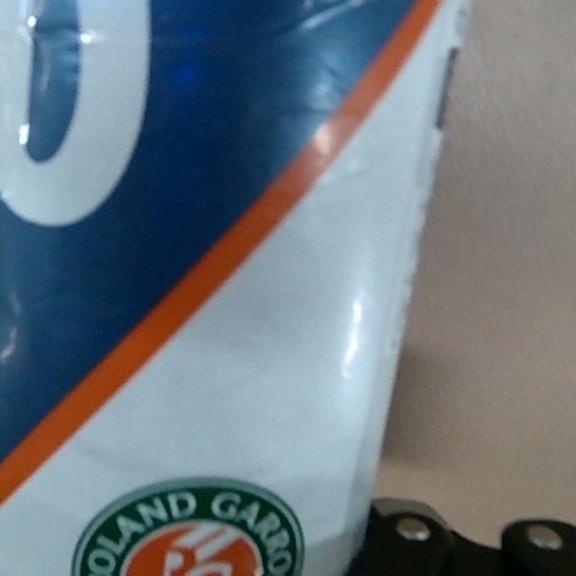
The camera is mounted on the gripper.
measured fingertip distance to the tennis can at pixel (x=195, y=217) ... 4.0 in.
